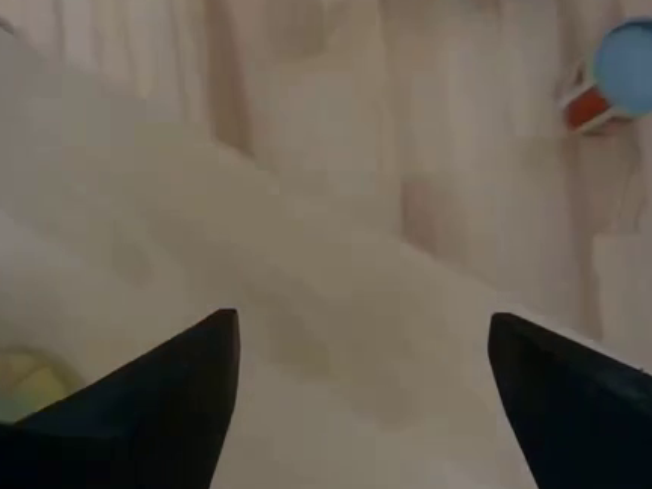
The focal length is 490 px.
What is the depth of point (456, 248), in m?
0.37
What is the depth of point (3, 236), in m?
0.23
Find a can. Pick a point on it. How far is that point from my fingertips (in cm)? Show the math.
Where the fingertips would meet: at (376, 339), depth: about 11.0 cm
Can: at (621, 85), depth: about 32.1 cm
Forward = object depth - fingertip depth = 32.1 - 11.0 = 21.1 cm
Right of the fingertips: about 18.2 cm
Down from the fingertips: about -13.1 cm
Total distance = sqrt(forward^2 + right^2 + down^2) = sqrt(21.1^2 + 18.2^2 + (-13.1)^2) = 30.8 cm
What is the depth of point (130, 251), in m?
0.23
